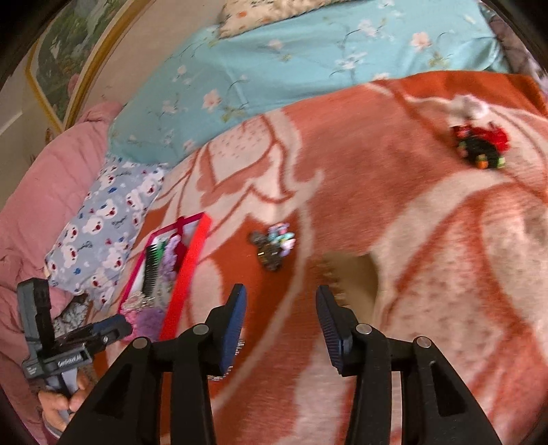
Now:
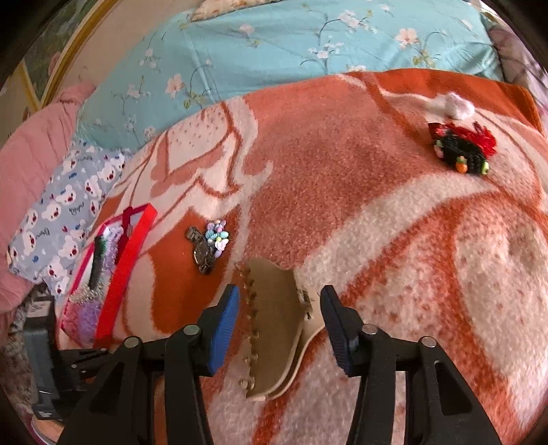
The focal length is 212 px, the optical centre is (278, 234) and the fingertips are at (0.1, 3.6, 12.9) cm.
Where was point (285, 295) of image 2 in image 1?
[366, 276]
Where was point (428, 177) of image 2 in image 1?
[456, 175]
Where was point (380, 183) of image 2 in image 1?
[420, 183]
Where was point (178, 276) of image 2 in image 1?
[246, 275]
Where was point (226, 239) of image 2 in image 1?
[293, 239]
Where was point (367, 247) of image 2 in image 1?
[417, 235]
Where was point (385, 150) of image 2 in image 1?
[419, 154]
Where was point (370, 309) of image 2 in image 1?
[424, 281]
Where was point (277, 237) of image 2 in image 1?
[341, 233]
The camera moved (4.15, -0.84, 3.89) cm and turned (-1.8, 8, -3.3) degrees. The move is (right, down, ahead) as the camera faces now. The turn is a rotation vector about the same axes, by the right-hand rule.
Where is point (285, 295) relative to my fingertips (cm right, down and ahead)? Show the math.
Match in image 1: (366, 276)
Lens distortion: too large to triangulate
Depth by eye ~ 12.8 cm
Right of the camera = (x - centre x) * depth / focal length = (285 - 278) * 12.8 / 212 = 0.4 cm
Down from the camera = (y - centre y) * depth / focal length = (295 - 234) * 12.8 / 212 = 3.7 cm
Offset = (right, down, depth) - fingertips = (0.4, 3.7, 12.8) - (0.1, 3.6, 12.9) = (0.3, 0.1, -0.1) cm
Between the fingers? yes
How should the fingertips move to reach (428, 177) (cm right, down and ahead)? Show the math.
Match in image 1: (456, 175)
Lens distortion: too large to triangulate
Depth by eye ~ 17.0 cm
Right of the camera ~ 15.2 cm
Down from the camera ~ -5.8 cm
Offset = (right, down, depth) - fingertips = (15.2, -5.8, 17.0) - (0.1, 3.6, 12.9) = (15.1, -9.4, 4.1) cm
Between the fingers? no
